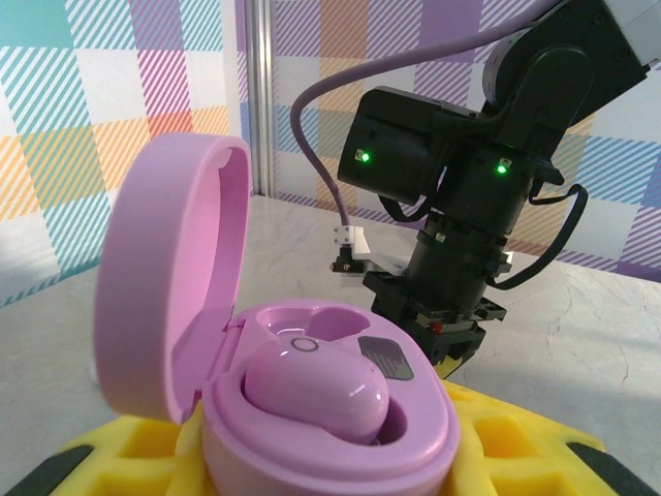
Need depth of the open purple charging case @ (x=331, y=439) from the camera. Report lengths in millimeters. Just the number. 51
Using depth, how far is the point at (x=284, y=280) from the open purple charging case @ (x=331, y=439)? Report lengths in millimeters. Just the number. 455
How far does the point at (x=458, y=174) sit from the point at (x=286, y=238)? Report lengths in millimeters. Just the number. 384
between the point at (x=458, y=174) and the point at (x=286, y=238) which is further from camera point at (x=286, y=238)
